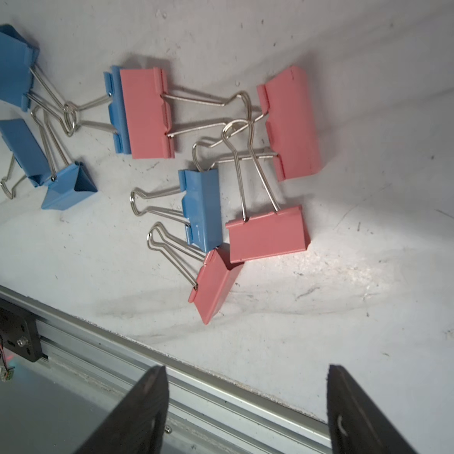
<question>Compute the distance along the gripper's forward axis from the finger tips to the small blue clip located at x=12, y=58.</question>
<answer>16 centimetres.</answer>
<question>The pink clip located at x=283, y=94 sits on which side of the fingers, left or right?</question>
<answer>Right.</answer>
<question>What's the lateral misalignment of the small blue clip located at x=12, y=58 relative to the jaws?</question>
<answer>Left: 17 centimetres.</answer>
<question>Tell me which way, left or right, the TCP should go for the salmon-pink clip located at x=214, y=281.</question>
<answer>Left.</answer>
<question>remaining fingertip advance to the pink clip located at x=283, y=94?</question>
<answer>9 centimetres.</answer>
